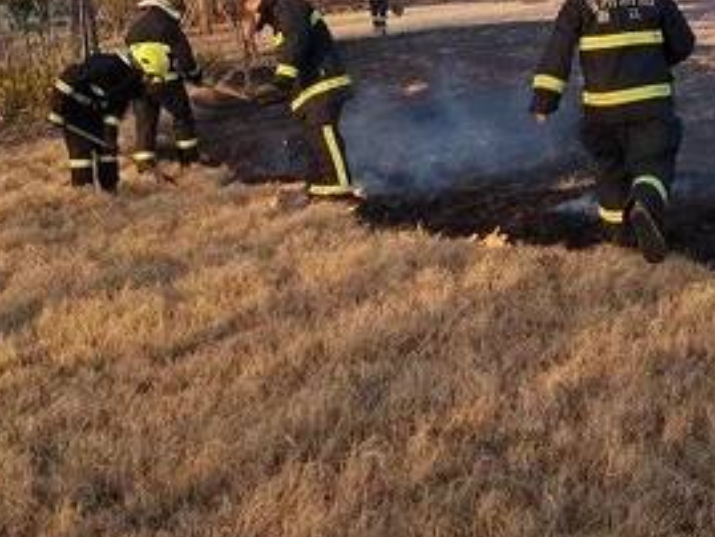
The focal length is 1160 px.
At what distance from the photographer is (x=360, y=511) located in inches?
129

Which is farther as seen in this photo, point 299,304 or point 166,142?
point 166,142

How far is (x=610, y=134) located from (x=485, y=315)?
1.48m

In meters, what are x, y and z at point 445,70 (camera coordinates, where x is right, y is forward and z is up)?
(1.08, 14.06, 2.43)

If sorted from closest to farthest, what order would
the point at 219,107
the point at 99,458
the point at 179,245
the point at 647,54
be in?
1. the point at 99,458
2. the point at 647,54
3. the point at 179,245
4. the point at 219,107

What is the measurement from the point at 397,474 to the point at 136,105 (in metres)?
7.05

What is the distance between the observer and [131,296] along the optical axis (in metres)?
5.54

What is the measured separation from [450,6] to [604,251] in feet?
80.9

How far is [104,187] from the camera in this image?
8694 mm

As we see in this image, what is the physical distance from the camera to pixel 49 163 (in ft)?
33.2

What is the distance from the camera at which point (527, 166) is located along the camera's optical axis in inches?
326

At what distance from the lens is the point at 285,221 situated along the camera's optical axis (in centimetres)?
711

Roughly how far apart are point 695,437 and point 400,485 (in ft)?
3.07

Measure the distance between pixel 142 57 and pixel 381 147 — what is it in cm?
210

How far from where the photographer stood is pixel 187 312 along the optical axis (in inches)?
208

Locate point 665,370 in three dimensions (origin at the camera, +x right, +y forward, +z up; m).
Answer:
(1.10, 4.07, -0.36)

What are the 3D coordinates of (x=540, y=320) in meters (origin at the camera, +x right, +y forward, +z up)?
(0.76, 4.77, -0.21)

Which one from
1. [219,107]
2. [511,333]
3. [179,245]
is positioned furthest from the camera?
[219,107]

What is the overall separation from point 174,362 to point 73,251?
7.79ft

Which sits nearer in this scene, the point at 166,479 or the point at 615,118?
the point at 166,479

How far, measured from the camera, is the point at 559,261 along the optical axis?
18.4 ft

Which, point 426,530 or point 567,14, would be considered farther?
point 567,14

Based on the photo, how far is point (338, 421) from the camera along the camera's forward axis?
3.89 meters
